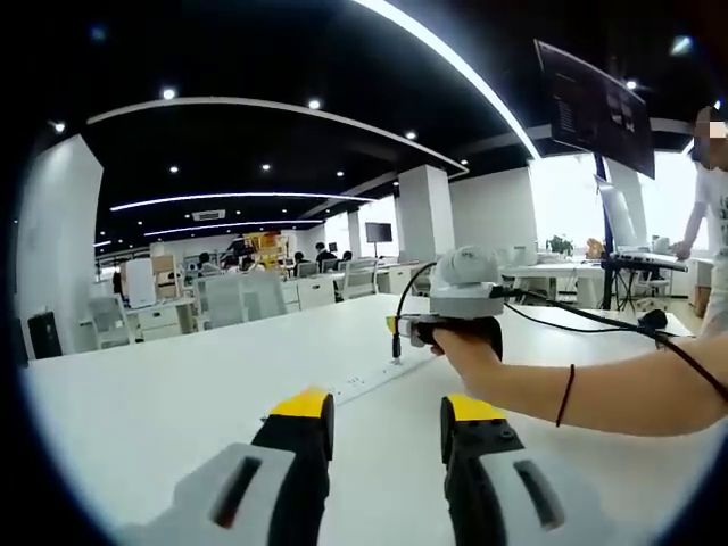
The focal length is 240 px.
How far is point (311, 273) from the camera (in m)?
4.266
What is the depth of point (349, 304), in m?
0.935
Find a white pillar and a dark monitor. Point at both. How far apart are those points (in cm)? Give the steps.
White pillar: pixel (425, 207), depth ≈ 407.8 cm
Dark monitor: pixel (378, 232), depth ≈ 420.1 cm
Gap across the image ≈ 95.5 cm
Depth gap = 420.1 - 407.8 = 12.3 cm
Total distance = √(gap across the image² + depth gap²) = √(95.5² + 12.3²) = 96.3 cm
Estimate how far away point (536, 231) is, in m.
3.889
